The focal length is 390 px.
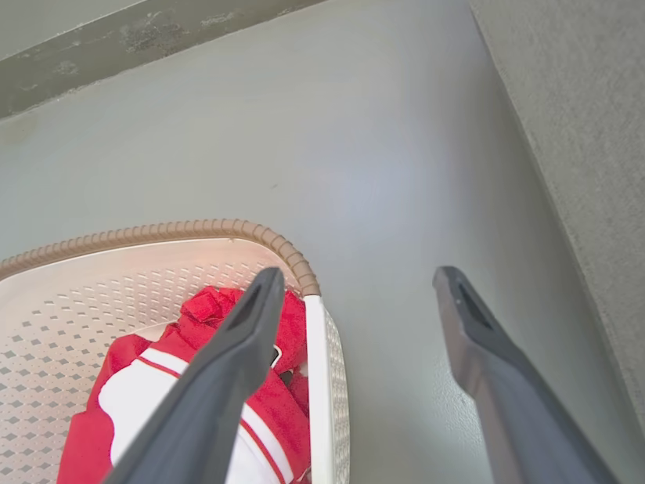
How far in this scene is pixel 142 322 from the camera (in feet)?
1.11

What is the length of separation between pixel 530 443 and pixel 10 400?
35.9 cm

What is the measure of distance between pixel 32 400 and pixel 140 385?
10.2 cm

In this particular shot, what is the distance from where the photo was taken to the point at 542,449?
5.8cm

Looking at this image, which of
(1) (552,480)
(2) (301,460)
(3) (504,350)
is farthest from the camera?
(2) (301,460)

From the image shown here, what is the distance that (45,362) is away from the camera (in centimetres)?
30.8

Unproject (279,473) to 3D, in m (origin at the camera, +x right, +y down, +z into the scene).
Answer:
(-0.027, 0.147, 0.241)

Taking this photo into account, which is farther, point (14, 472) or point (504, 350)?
point (14, 472)

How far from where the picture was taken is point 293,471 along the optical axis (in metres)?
0.25

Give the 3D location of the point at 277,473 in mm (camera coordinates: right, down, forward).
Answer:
(-28, 147, 240)

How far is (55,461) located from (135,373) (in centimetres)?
11.3

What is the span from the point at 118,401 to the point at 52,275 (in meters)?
0.10

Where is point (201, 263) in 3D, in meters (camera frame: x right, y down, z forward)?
(-0.085, 0.015, 0.276)

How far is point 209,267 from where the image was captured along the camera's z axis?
0.918ft

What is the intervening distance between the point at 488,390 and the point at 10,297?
1.094ft

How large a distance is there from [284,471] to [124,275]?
181 mm

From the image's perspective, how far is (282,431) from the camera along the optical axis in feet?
0.84

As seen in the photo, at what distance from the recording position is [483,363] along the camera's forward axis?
7.5 cm

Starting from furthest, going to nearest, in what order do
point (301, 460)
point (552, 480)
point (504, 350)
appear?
point (301, 460) → point (504, 350) → point (552, 480)

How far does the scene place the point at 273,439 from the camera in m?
0.25

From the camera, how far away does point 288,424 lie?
0.26 metres

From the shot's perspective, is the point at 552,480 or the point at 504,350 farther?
the point at 504,350
